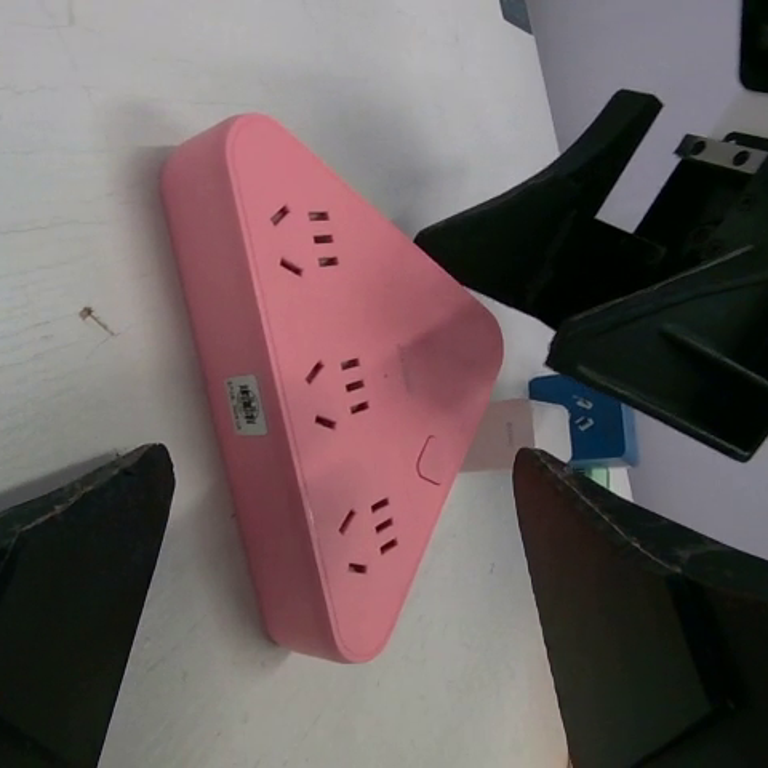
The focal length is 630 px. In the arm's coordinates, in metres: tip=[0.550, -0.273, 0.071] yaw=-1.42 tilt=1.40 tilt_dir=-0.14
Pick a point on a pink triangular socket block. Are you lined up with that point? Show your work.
Pink triangular socket block: pixel (351, 360)
Where the gripper would land, going straight down: (272, 470)
Offset right in the picture: about 0.017 m
Offset up in the picture: about 0.034 m
Picture right, in the arm's axes = (cos(yaw), sin(yaw)) = (cos(-1.42), sin(-1.42)) = (0.150, -0.989)
Picture up, in the arm's axes = (-sin(yaw), cos(yaw)) = (0.989, 0.150)
Move = offset right * picture right + offset up * picture up = 0.017 * (0.150, -0.989) + 0.034 * (0.989, 0.150) = (0.036, -0.012) m
Target = tip + move = (0.550, -0.273) + (0.036, -0.012) = (0.586, -0.285) m
Distance to move = sqrt(0.036^2 + (-0.012)^2) = 0.038 m
Lined up (within 0.02 m)? 0.038 >= 0.02, so no
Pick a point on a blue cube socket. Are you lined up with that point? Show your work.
Blue cube socket: pixel (604, 440)
Where the gripper would land, going straight down: (272, 470)
Offset right in the picture: about 0.288 m
Offset up in the picture: about 0.072 m
Picture right, in the arm's axes = (cos(yaw), sin(yaw)) = (cos(-1.42), sin(-1.42)) = (0.150, -0.989)
Picture up, in the arm's axes = (-sin(yaw), cos(yaw)) = (0.989, 0.150)
Move = offset right * picture right + offset up * picture up = 0.288 * (0.150, -0.989) + 0.072 * (0.989, 0.150) = (0.114, -0.274) m
Target = tip + move = (0.550, -0.273) + (0.114, -0.274) = (0.664, -0.547) m
Distance to move = sqrt(0.114^2 + (-0.274)^2) = 0.297 m
Lined up (within 0.02 m)? 0.297 >= 0.02, so no
